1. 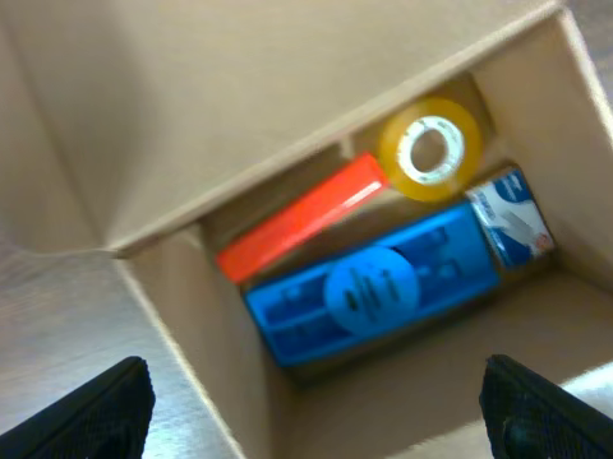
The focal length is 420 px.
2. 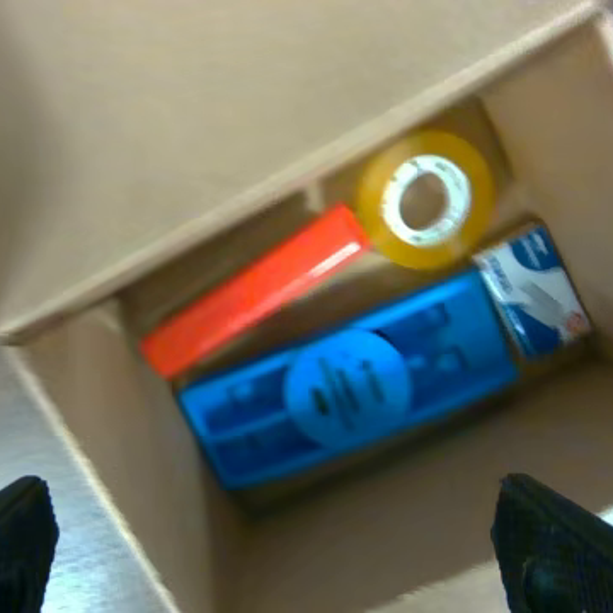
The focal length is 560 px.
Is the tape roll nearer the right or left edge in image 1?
Right.
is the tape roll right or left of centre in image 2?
Right.
